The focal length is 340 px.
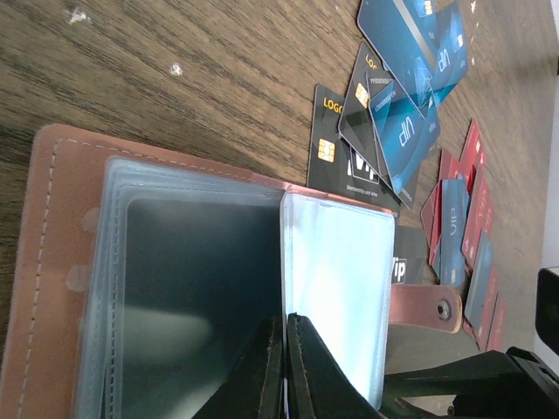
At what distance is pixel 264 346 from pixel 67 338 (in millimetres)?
45

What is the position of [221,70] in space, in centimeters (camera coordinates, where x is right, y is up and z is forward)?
(-2.0, 4.6, 10.9)

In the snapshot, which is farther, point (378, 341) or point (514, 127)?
point (514, 127)

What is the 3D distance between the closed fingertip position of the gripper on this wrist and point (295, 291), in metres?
0.02

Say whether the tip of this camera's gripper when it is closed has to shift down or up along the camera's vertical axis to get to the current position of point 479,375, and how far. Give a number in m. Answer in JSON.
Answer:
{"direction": "down", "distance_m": 0.050}

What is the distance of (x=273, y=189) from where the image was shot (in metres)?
0.12

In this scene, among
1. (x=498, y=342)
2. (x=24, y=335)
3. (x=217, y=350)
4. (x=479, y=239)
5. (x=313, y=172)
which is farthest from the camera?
(x=498, y=342)

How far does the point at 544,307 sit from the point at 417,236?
7.5 cm

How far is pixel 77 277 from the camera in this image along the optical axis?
78 mm

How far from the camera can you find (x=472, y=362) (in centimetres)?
18.4

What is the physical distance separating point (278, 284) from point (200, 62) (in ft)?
0.25

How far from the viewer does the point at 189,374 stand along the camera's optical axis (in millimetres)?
98

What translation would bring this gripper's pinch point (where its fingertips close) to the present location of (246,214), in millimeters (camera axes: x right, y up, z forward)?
(-12, 34, 15)

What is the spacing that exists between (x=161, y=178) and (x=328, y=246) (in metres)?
0.07

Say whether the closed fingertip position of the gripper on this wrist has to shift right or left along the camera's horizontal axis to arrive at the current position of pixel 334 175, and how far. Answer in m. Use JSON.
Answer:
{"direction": "right", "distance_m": 0.022}

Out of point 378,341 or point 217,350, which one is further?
point 378,341

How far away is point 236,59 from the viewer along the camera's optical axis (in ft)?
0.37

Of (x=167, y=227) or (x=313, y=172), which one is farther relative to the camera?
(x=313, y=172)

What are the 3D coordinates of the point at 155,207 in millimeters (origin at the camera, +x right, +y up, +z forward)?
(-33, 1, 89)

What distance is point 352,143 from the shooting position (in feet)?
0.52

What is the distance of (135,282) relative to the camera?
0.09 metres

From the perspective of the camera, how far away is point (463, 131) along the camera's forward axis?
0.28 metres

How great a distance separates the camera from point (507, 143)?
1.302 ft

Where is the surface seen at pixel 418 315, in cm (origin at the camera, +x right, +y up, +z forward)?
(6.5, -5.0, 16.4)

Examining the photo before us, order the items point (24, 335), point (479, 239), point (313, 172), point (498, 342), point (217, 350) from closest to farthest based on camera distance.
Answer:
point (24, 335), point (217, 350), point (313, 172), point (479, 239), point (498, 342)

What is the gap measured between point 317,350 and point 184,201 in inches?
2.06

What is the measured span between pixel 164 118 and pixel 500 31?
0.40 metres
